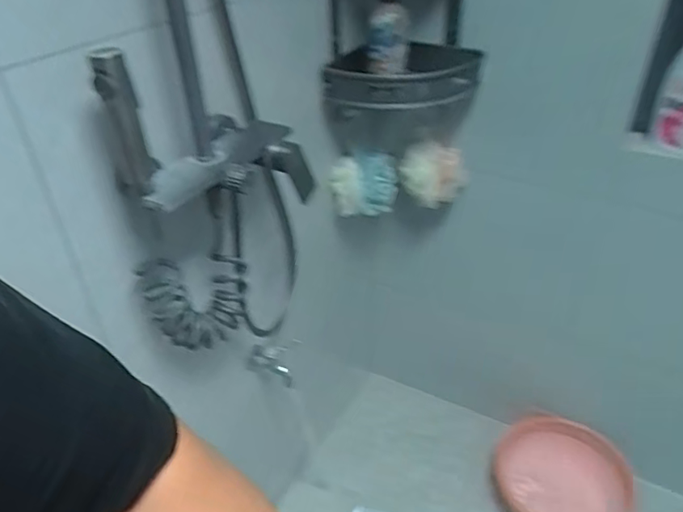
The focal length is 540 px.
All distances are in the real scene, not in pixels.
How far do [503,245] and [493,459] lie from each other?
1.917 feet

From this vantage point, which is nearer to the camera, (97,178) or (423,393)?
(97,178)

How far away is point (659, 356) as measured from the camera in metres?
1.436

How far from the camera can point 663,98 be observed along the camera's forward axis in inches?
39.90

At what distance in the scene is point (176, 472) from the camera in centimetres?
36.2

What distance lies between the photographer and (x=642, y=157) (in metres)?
1.084

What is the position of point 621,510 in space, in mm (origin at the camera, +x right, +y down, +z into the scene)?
(640, 582, 1224)

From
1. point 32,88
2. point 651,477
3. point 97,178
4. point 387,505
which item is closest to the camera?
point 32,88

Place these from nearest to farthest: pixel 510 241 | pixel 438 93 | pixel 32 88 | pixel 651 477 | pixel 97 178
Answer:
pixel 32 88 < pixel 97 178 < pixel 438 93 < pixel 510 241 < pixel 651 477

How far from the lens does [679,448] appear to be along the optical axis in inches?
60.09

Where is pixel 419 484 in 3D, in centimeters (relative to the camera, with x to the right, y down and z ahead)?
(20.4, 60.3, 141.3)

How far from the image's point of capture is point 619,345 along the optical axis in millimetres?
1446

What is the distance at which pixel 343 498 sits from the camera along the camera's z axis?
1.393 metres

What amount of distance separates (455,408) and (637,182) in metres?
0.806

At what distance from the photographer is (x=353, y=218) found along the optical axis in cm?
119.9

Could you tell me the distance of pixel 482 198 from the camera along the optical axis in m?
1.216

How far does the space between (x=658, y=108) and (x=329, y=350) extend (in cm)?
102.8

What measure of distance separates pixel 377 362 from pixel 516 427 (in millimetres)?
424

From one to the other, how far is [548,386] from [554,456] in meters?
0.242

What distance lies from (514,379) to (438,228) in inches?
24.56

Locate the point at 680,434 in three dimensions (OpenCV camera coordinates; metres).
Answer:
(0.957, 0.506, 1.516)

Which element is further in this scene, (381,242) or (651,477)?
(651,477)

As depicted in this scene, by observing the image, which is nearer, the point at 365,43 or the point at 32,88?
the point at 32,88
